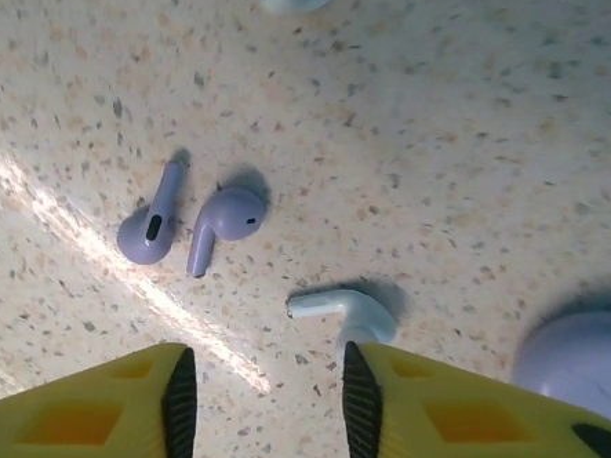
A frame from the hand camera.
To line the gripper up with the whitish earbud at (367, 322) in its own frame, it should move 1.2 inches right and 1.6 inches down.
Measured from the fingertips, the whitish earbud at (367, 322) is 3.1 inches away.
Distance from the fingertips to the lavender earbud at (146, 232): 2.9 inches.
